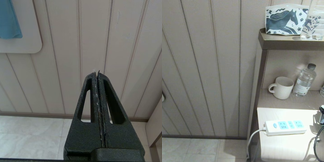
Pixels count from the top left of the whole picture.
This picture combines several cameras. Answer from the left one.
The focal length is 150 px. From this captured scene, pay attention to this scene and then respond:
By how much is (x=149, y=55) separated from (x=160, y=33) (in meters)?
0.097

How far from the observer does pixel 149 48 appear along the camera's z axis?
0.558 meters

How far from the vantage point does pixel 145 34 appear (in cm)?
52.1

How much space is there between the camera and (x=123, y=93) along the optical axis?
78.3 cm

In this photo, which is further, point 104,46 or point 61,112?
point 61,112

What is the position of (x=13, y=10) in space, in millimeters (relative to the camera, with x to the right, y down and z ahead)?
(-223, -233, 484)

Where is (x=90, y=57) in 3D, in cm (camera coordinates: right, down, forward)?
(4.2, -9.8, 61.6)

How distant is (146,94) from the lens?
76.9 centimetres

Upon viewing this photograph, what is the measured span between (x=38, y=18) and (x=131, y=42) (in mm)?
346

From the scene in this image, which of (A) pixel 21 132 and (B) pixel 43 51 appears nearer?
(B) pixel 43 51

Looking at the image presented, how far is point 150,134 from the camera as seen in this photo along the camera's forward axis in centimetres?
89.7

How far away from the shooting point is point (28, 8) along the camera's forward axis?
47.8 cm

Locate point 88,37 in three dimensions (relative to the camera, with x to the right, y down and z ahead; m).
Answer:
(0.027, -0.164, 0.548)

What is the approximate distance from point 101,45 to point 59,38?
16.4 centimetres

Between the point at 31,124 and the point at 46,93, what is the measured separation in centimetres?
37.2

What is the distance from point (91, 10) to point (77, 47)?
149mm

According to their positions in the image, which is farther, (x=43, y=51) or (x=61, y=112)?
(x=61, y=112)

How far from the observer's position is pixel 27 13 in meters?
0.491

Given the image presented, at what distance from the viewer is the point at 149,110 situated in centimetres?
88.3

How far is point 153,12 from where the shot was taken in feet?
1.532

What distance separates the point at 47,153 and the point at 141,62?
778 mm
